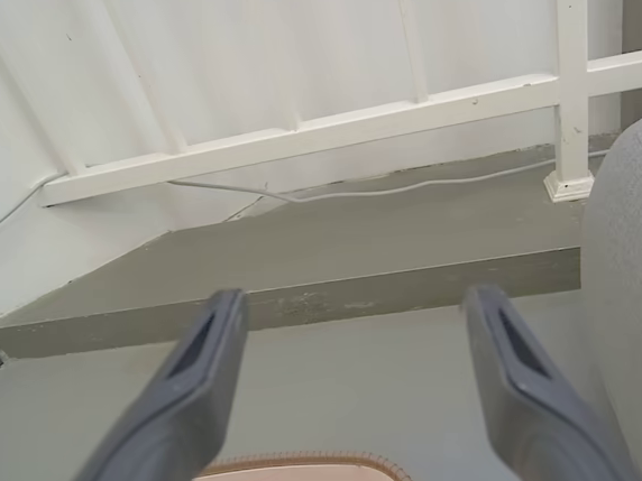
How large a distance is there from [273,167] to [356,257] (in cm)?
32.0

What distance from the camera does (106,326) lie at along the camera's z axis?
3.011 feet

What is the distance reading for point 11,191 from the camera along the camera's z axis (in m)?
0.93

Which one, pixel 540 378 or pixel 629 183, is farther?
pixel 629 183

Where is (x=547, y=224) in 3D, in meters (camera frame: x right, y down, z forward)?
(0.323, -0.022, 0.777)

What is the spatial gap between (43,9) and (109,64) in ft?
0.41

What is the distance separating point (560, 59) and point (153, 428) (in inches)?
30.91

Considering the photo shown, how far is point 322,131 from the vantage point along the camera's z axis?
0.82 metres

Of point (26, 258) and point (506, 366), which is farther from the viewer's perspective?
point (26, 258)

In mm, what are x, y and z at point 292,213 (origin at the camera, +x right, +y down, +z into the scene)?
(-51, -49, 1032)

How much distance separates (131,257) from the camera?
3.452 feet

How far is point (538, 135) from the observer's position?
0.99 m

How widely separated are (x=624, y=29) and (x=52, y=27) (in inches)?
36.18

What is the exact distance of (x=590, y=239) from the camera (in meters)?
0.50

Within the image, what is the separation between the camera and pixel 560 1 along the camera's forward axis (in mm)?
697

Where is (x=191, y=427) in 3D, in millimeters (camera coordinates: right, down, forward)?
(-19, 28, 82)

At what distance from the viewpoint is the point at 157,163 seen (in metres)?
0.89

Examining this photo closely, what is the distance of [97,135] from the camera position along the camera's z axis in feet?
3.21

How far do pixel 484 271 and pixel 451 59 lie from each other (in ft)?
1.37

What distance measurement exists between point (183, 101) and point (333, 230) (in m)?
0.38

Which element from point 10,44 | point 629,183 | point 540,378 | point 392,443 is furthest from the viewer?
point 10,44

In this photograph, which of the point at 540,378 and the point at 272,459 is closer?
the point at 540,378

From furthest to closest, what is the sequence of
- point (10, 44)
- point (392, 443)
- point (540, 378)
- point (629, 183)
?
point (10, 44), point (392, 443), point (629, 183), point (540, 378)
